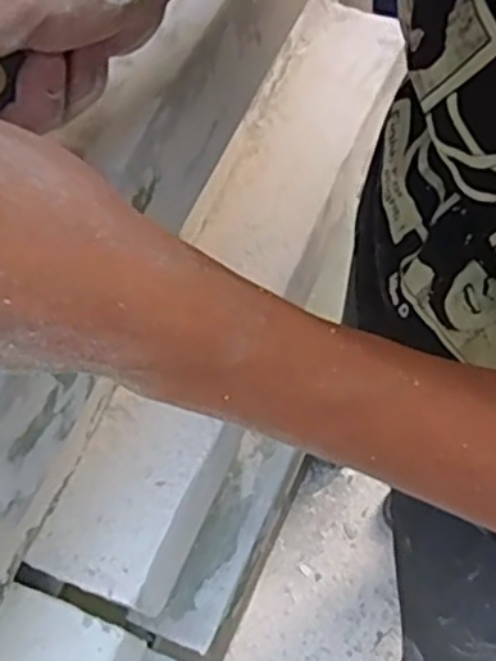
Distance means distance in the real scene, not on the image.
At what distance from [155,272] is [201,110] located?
0.203 m

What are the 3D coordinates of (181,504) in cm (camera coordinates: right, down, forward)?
(-5.0, 13.2, 56.9)

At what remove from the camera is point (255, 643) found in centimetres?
124.1

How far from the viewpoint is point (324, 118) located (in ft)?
2.386

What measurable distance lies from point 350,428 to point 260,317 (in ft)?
0.164

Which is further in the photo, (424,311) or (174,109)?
(424,311)

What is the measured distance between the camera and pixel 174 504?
57.0cm

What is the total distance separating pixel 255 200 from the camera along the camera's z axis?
2.272ft

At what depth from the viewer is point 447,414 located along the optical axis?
10.02 inches

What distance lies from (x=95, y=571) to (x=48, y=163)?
0.397 meters

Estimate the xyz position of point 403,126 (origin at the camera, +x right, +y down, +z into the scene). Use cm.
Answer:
(9.1, -11.6, 45.8)

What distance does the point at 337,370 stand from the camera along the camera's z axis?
24.5cm

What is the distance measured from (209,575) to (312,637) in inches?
20.52

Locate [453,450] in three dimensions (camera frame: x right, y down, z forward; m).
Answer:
(0.071, 0.041, 0.256)

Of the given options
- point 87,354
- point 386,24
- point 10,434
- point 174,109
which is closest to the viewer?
point 87,354

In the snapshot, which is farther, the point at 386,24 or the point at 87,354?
the point at 386,24

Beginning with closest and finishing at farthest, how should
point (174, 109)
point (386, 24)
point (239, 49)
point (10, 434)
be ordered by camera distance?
point (10, 434), point (174, 109), point (239, 49), point (386, 24)

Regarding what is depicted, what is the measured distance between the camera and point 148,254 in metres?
0.233

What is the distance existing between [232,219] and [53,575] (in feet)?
1.083

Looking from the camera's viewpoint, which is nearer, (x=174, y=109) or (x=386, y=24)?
(x=174, y=109)

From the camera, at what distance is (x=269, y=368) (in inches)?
9.56

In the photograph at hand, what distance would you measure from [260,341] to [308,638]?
1137mm

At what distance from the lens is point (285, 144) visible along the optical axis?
714 mm
